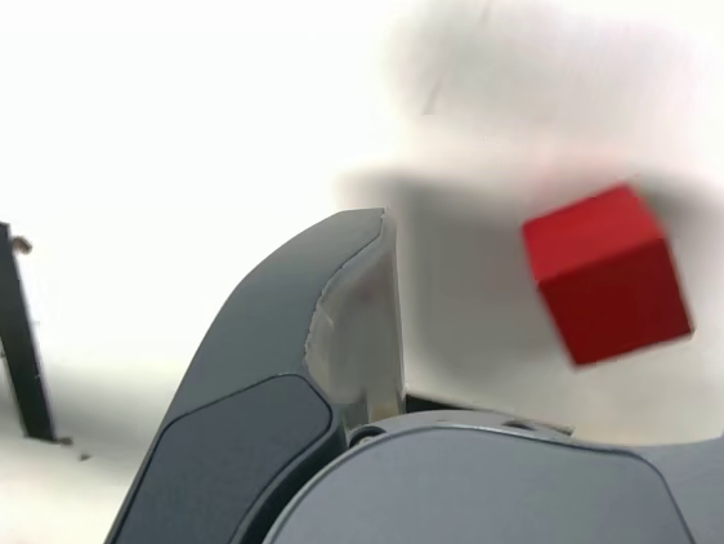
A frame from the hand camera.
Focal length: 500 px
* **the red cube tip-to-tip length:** 0.05 m
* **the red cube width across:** 0.04 m
